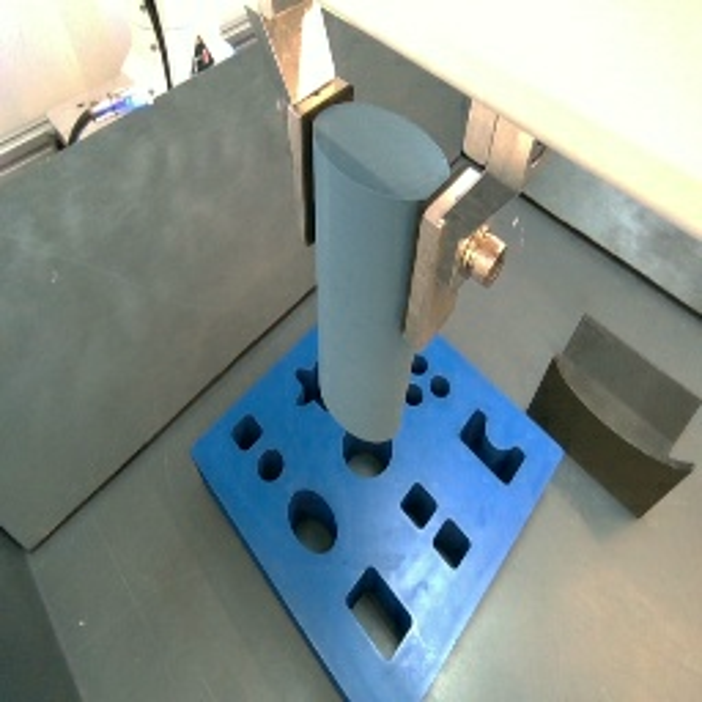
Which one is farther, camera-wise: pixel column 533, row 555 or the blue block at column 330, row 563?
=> Looking at pixel column 533, row 555 and the blue block at column 330, row 563, the one further back is pixel column 533, row 555.
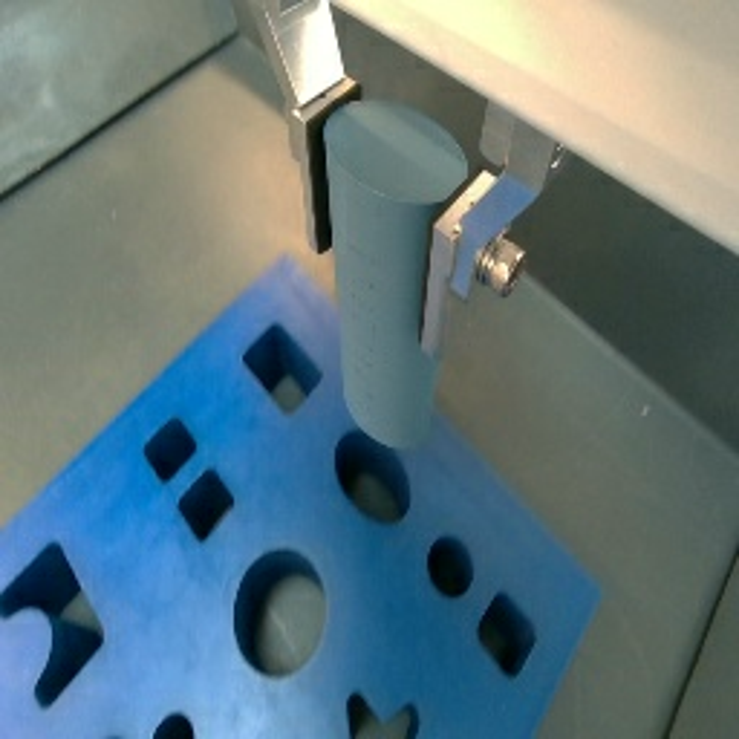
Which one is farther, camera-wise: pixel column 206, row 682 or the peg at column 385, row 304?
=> Looking at pixel column 206, row 682 and the peg at column 385, row 304, the one further back is pixel column 206, row 682.
